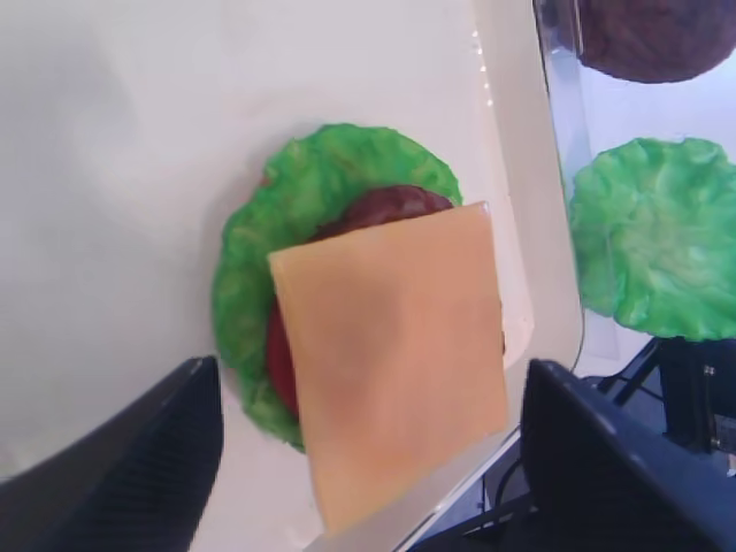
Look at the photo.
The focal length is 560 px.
* **the white tray near x=146, y=109 height off gripper centerline, wrist view:** up 48 mm
* **the white tray near x=146, y=109 horizontal side vs hand:** left
* **hand lateral shift for the cheese near x=392, y=305:** right 6 mm
